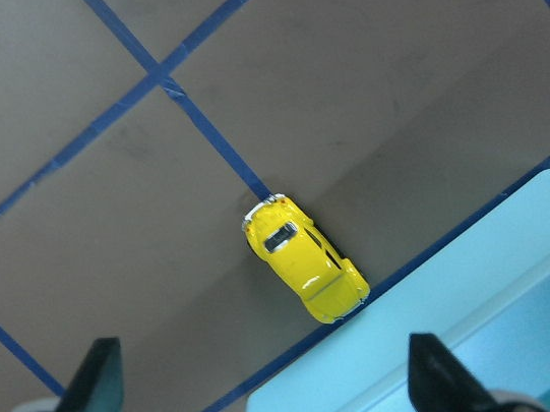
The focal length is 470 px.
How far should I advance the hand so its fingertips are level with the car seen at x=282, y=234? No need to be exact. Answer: Looks like 17 centimeters.
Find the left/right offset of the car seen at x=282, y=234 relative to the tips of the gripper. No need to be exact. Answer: About 3 centimeters right, I think.
